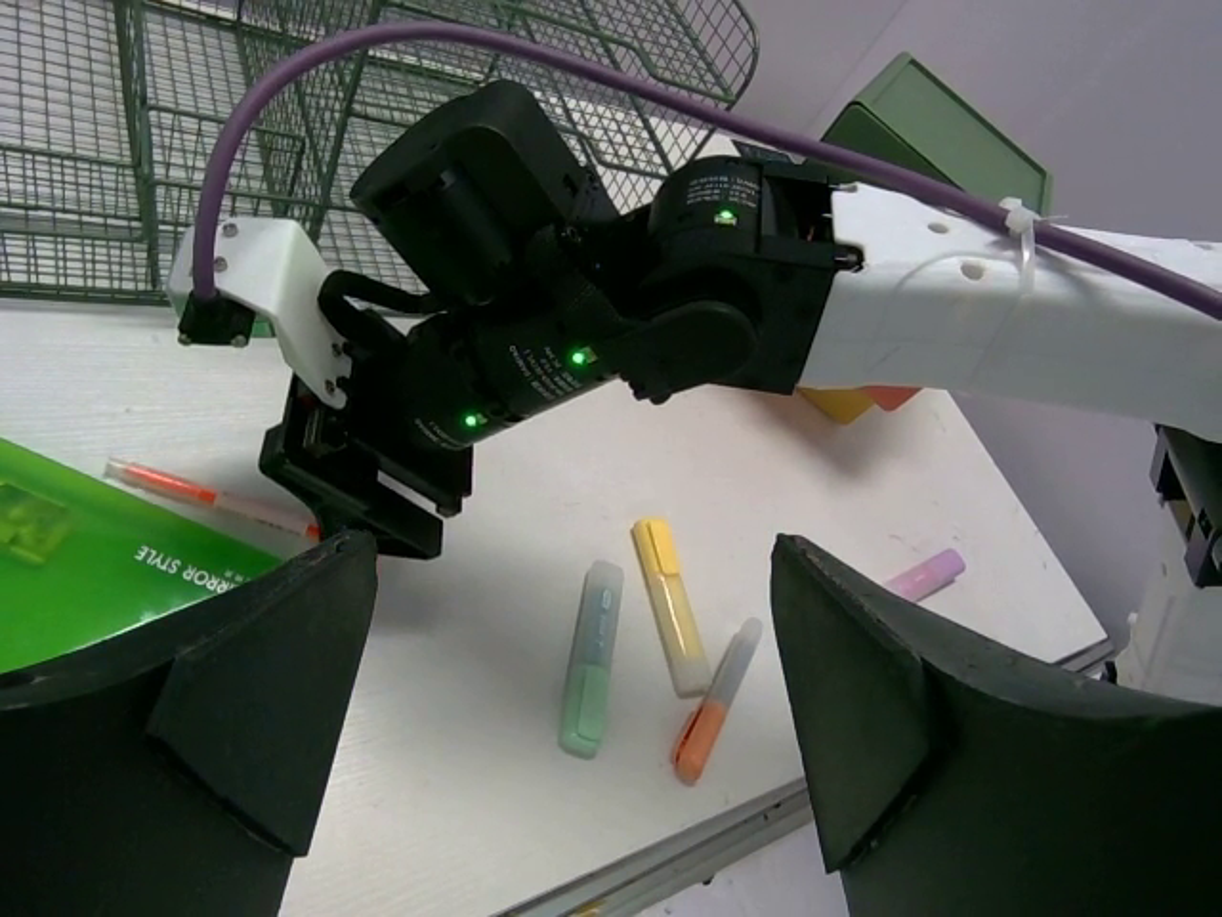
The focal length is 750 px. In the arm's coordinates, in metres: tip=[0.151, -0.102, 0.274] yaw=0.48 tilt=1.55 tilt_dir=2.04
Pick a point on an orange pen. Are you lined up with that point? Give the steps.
Orange pen: at (701, 730)
Where the gripper would land if lowered straight down: (303, 823)
Error right in the image ≈ 0.206 m
Error up in the image ≈ 0.069 m
Image right, in the arm's axes = (cos(yaw), sin(yaw)) = (cos(0.48), sin(0.48)) = (0.887, 0.462)
Image up, in the arm's axes = (-sin(yaw), cos(yaw)) = (-0.462, 0.887)
Move = error right · image right + error up · image up = 0.206 · (0.887, 0.462) + 0.069 · (-0.462, 0.887) = (0.151, 0.156) m
Target = tip + move = (0.151, -0.102) + (0.151, 0.156) = (0.302, 0.054) m
Distance to move = √(0.151² + 0.156²) = 0.217 m
Lined up (within 0.02 m)? 0.217 ≥ 0.02, so no
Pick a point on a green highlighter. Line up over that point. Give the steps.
Green highlighter: at (587, 686)
Where the gripper would land if lowered straight down: (303, 823)
Error right in the image ≈ 0.132 m
Error up in the image ≈ 0.083 m
Image right, in the arm's axes = (cos(yaw), sin(yaw)) = (cos(0.48), sin(0.48)) = (0.887, 0.462)
Image up, in the arm's axes = (-sin(yaw), cos(yaw)) = (-0.462, 0.887)
Move = error right · image right + error up · image up = 0.132 · (0.887, 0.462) + 0.083 · (-0.462, 0.887) = (0.079, 0.135) m
Target = tip + move = (0.151, -0.102) + (0.079, 0.135) = (0.230, 0.033) m
Distance to move = √(0.079² + 0.135²) = 0.156 m
Lined up before the move (within 0.02 m)? 0.156 ≥ 0.02, so no
